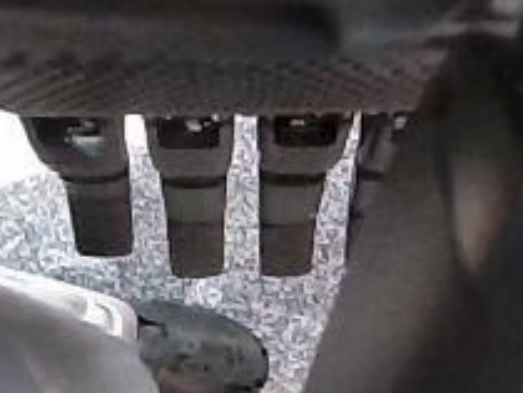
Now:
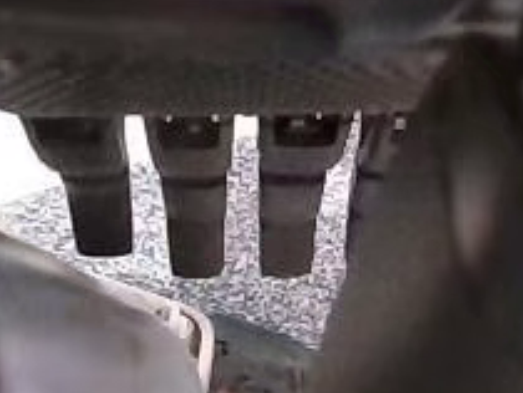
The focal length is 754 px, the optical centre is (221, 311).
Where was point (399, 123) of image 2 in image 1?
on the gripper
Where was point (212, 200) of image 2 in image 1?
on the gripper
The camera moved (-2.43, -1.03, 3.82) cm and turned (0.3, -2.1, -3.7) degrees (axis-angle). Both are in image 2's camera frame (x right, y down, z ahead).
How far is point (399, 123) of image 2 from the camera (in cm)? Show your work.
Same point in image 1: it moves with the camera, so can't triangulate
Estimated depth ≈ 11.1 cm
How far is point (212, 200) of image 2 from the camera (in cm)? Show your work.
Same point in image 1: it moves with the camera, so can't triangulate
Estimated depth ≈ 16.7 cm
